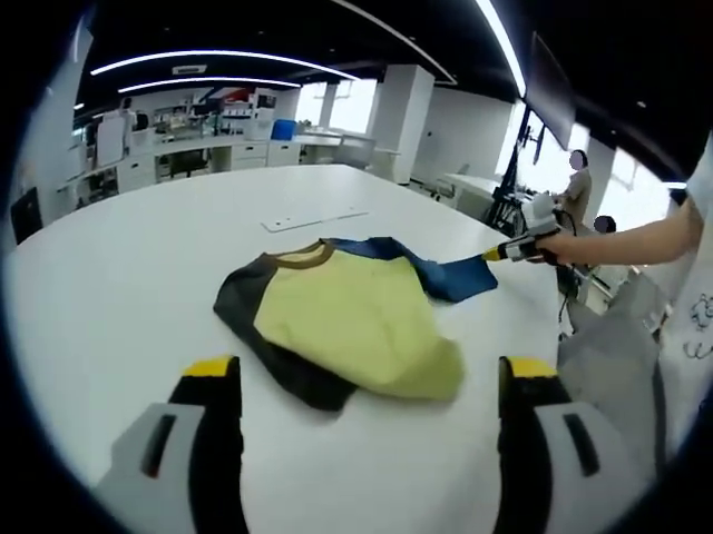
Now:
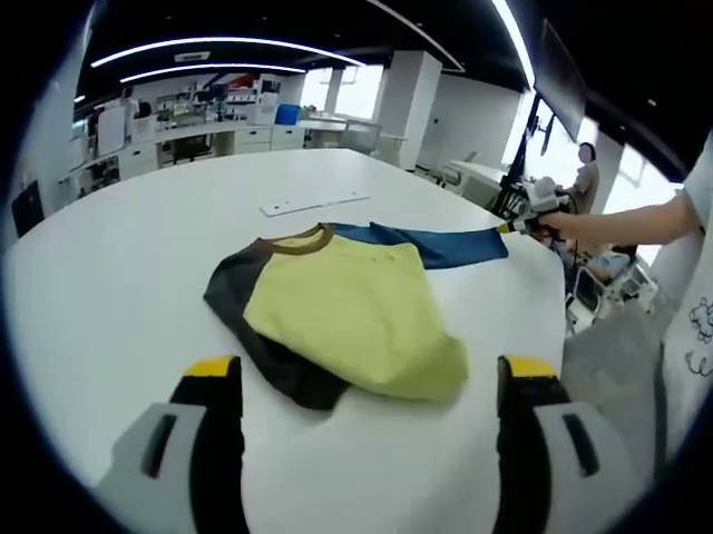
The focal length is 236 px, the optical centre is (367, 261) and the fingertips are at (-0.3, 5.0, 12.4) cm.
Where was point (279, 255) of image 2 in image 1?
[283, 269]
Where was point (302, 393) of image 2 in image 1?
[312, 395]
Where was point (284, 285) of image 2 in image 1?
[290, 297]
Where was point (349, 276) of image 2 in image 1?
[350, 288]
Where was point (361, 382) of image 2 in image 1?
[366, 383]
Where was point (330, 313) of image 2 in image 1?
[334, 322]
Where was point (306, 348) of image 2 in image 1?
[314, 354]
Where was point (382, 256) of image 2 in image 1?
[380, 269]
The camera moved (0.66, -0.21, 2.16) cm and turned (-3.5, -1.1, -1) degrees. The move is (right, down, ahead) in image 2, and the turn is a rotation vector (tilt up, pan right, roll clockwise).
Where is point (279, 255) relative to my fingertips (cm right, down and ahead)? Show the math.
Same point in image 1: (283, 269)
Lens distortion: small
Without the rotation = (283, 269) rotated by (3.5, 1.1, 1) degrees = (288, 253)
Shift in x = 288 - 279 = 9 px, too small to triangulate
Estimated depth ≈ 33.3 cm
Right of the camera ≈ -13.1 cm
Down from the camera ≈ -0.9 cm
Offset = (right, down, depth) - fingertips = (-13.1, -0.9, 33.3) - (-0.3, 5.0, 12.4) = (-12.8, -5.9, 20.9) cm
Between the fingers? no
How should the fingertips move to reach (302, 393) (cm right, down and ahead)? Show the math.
Same point in image 1: (312, 395)
Lens distortion: significant, but it mostly cancels in the depth
Without the rotation = (312, 395) rotated by (3.5, 1.1, 1) degrees = (316, 375)
Shift in y = 375 - 393 = -18 px
Pixels from centre = 375 - 261 = 114 px
Depth = (focal length · move down - pixels from centre · move ahead) / shift = (236 · (-0.21) - 114 · 2.16) / (-18) = (-49.56 - 246.24) / (-18) = -295.8 / (-18) = 16.4 cm
Right of the camera ≈ -5.2 cm
Down from the camera ≈ 10.7 cm
Offset = (right, down, depth) - fingertips = (-5.2, 10.7, 16.4) - (-0.3, 5.0, 12.4) = (-4.9, 5.7, 4.0) cm
Between the fingers? no
